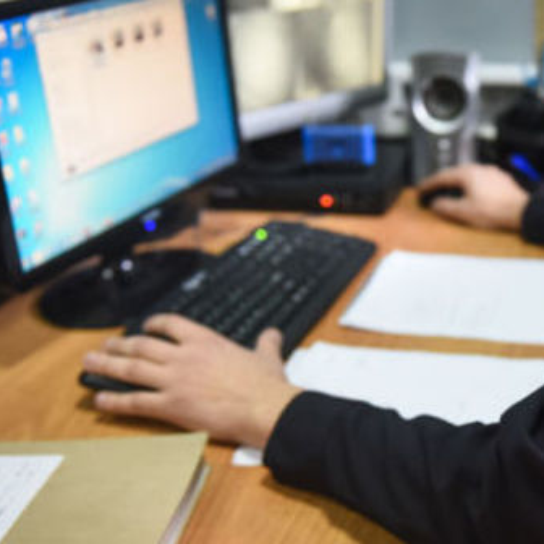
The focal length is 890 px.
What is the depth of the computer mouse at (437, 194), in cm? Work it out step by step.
Edge pixels: (419, 203), (463, 190)
Real span ≈ 7.8 cm
Apparent span = sqrt((463 - 419)^2 + (203 - 190)^2) = 46 px
Depth = focal length * real span / apparent span = 890 * 7.8 / 46 = 150.9 cm
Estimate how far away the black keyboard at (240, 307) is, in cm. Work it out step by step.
Edge pixels: (79, 383), (376, 248)
Real span ≈ 42.6 cm
Apparent span = sqrt((376 - 79)^2 + (383 - 248)^2) = 326 px
Depth = focal length * real span / apparent span = 890 * 42.6 / 326 = 116.3 cm
